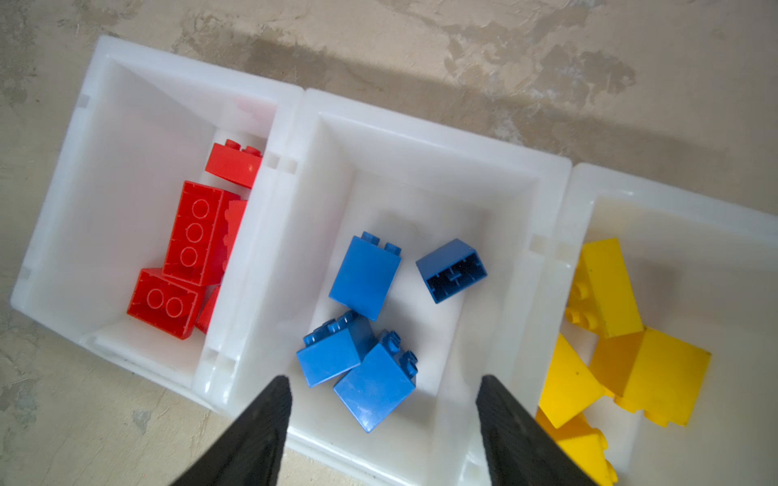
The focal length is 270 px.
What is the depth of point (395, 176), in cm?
18.2
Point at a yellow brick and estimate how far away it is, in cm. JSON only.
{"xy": [601, 309], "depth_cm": 14.7}
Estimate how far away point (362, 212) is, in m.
0.197
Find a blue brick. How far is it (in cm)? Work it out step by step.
Location: (368, 267)
Endpoints: (341, 264), (390, 285)
Size in pixels = √((390 - 341)² + (285 - 264)²) = 53 px
Real size ≈ 3.1 cm
Distance = focal length · real size / size in pixels = 270 · 3.1 / 53 = 15.8 cm
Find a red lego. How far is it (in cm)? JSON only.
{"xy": [166, 302], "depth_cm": 19.2}
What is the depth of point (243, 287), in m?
0.125
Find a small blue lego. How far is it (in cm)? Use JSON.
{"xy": [379, 383], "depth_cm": 15.8}
